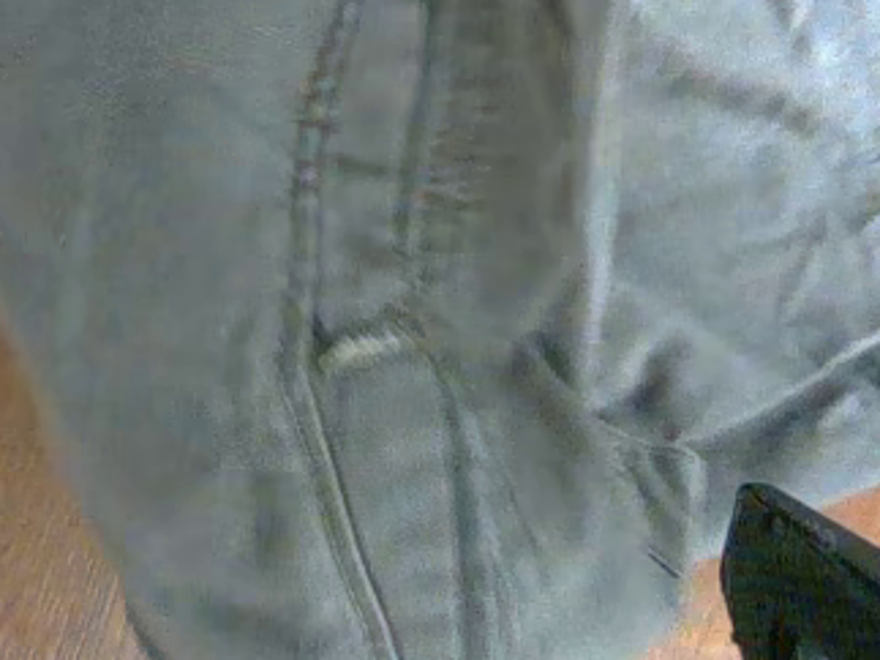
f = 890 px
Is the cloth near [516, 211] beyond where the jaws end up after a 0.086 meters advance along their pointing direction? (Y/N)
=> Y.
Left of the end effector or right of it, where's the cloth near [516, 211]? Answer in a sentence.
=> Relative to the gripper, the cloth near [516, 211] is on the right.
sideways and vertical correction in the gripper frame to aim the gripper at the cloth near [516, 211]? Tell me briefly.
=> Go 0.046 meters to the right and 0.030 meters down.
